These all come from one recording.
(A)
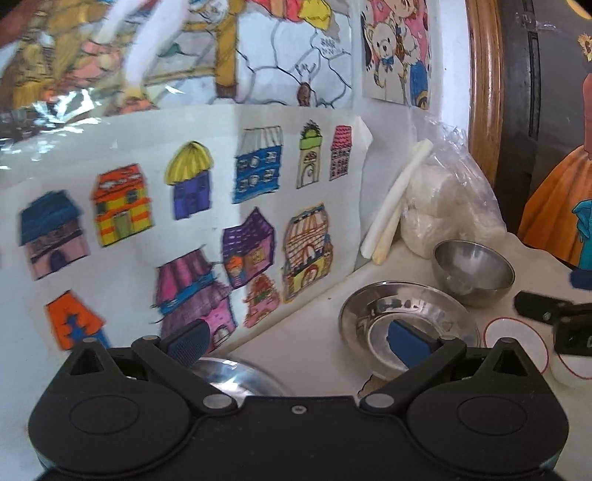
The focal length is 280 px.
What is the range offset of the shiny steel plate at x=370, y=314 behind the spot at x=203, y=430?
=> Approximately 10.2 inches
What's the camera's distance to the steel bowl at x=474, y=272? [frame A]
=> Approximately 13.8 inches
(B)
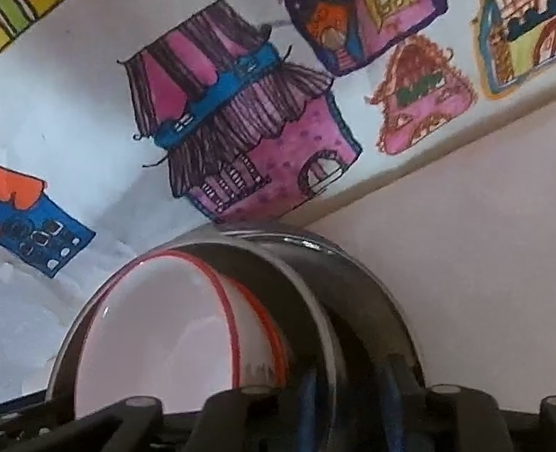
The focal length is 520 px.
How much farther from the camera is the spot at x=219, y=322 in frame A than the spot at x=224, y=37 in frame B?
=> 3.3 inches
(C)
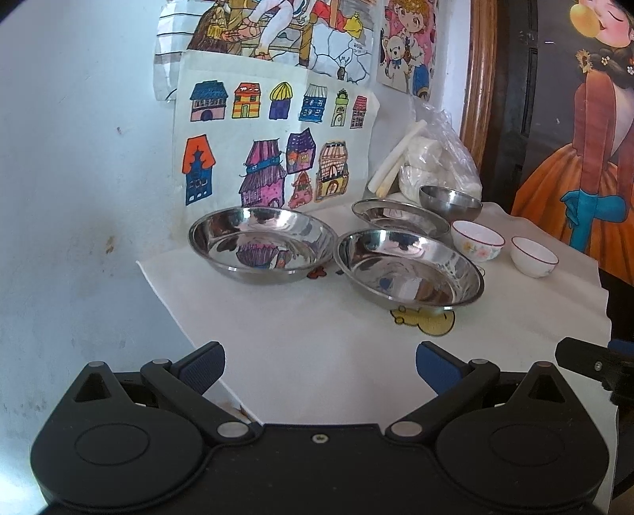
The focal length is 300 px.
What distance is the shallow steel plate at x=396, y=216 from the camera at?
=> Approximately 19.7 inches
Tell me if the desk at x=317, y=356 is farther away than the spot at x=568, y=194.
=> No
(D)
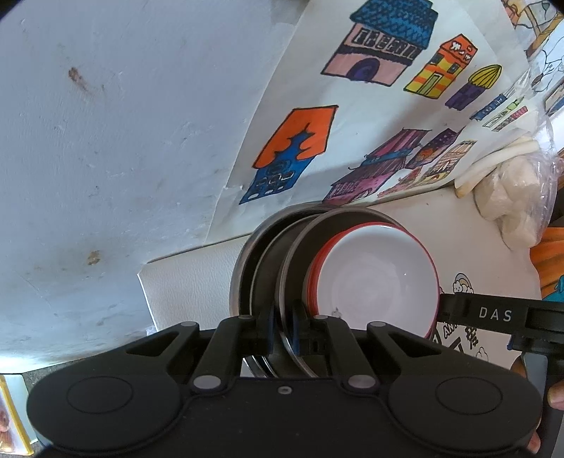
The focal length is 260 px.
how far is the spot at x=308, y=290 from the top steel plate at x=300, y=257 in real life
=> Approximately 0.8 inches
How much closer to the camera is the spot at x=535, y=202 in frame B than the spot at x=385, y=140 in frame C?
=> 14.1 inches
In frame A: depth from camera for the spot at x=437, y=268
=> Approximately 12.6 inches
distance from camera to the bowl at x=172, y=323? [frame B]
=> Approximately 6.3 inches
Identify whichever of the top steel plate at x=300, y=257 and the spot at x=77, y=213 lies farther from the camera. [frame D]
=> The top steel plate at x=300, y=257
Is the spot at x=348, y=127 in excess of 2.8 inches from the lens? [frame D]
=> Yes
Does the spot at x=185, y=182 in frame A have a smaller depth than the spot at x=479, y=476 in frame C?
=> No
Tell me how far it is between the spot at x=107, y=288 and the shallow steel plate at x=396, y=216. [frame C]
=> Approximately 18.0 inches
